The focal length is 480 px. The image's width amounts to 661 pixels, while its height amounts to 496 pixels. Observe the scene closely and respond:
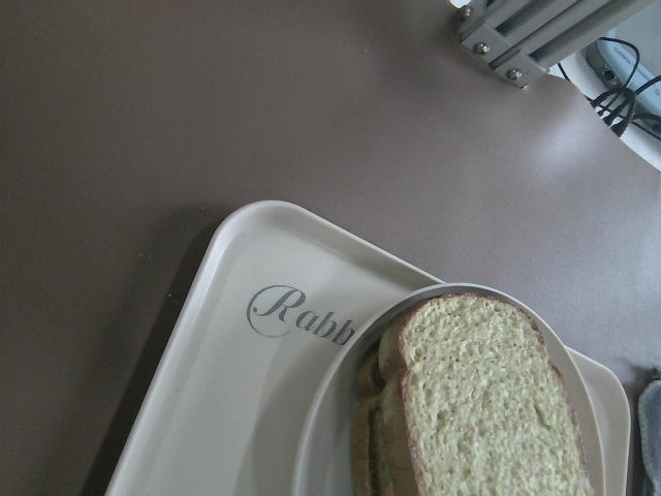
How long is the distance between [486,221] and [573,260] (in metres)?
0.093

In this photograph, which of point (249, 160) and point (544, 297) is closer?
point (249, 160)

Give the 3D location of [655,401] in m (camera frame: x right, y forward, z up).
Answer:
(0.265, 0.391, -0.123)

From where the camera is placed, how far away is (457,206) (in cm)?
37.9

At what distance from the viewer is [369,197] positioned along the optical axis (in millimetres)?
343

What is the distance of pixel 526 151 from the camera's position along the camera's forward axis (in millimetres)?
432

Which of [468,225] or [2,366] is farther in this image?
[468,225]

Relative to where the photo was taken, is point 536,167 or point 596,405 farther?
point 536,167

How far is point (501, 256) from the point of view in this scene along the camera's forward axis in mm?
382

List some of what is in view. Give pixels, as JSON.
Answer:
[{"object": "sandwich", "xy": [485, 403]}]

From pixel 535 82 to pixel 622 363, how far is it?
0.270m

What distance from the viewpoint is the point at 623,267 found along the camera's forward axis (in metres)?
0.435

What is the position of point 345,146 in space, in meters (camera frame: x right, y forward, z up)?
(0.010, 0.347, 0.075)

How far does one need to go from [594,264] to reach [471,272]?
13.9 centimetres

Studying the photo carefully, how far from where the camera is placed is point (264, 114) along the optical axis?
0.325 m

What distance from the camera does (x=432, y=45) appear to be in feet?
1.359

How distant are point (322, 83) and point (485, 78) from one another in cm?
17.2

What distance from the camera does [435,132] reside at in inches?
15.35
